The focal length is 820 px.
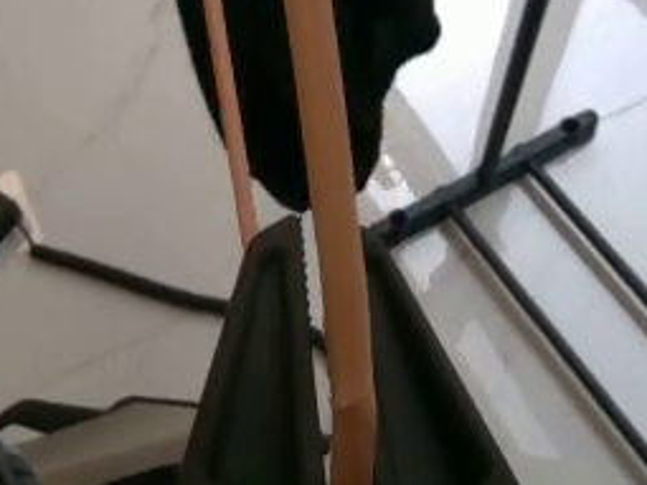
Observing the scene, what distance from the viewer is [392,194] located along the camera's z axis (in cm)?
136.6

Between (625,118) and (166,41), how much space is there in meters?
0.79

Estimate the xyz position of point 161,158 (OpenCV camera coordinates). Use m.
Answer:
(-0.270, -0.138, 1.339)

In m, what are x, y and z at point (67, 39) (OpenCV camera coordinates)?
(-0.459, -0.363, 1.432)

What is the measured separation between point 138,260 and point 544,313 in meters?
0.63

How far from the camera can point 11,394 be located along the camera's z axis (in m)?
1.18

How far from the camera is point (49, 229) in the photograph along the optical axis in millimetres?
1279

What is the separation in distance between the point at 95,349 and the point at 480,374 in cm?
57.7

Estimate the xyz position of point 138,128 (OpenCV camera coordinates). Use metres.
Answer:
(-0.314, -0.192, 1.362)

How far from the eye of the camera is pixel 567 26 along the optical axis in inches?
59.01

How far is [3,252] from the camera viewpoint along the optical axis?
1.27m

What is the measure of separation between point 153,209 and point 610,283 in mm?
720

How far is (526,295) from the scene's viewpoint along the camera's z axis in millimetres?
1285

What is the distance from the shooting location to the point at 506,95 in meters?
1.19

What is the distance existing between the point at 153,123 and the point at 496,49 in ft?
1.99

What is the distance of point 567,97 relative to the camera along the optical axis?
1.45m

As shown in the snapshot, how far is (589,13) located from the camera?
1.51 metres

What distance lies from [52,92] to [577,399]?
980mm
